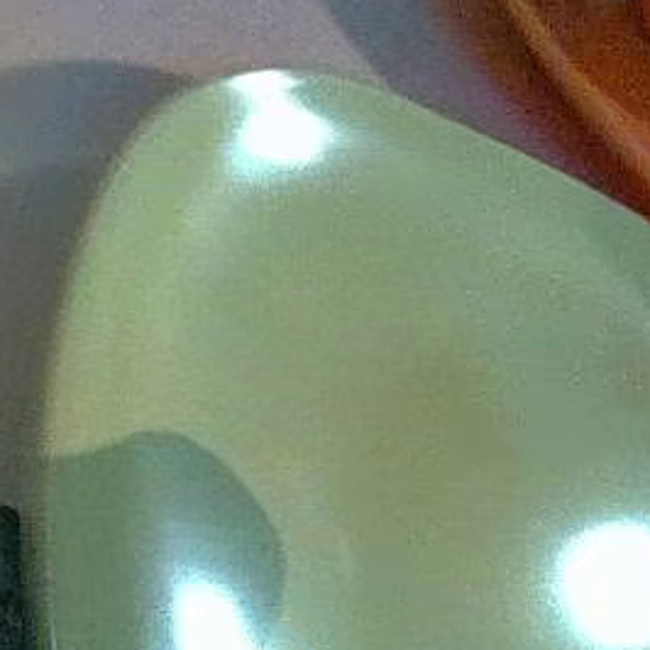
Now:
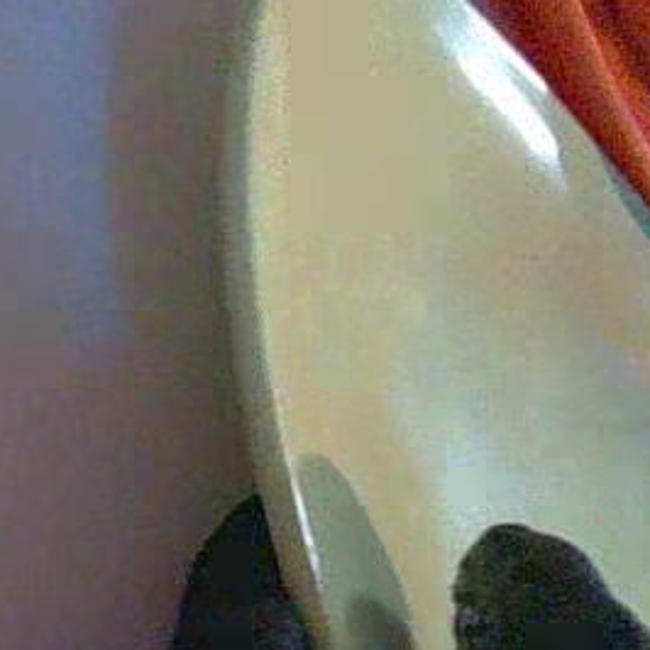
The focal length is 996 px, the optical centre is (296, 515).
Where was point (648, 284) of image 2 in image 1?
out of view
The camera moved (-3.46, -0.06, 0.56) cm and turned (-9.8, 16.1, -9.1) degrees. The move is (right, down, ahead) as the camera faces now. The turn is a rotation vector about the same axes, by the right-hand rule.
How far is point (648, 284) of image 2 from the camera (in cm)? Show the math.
In image 1: out of view, so can't triangulate
Depth ≈ 21.0 cm
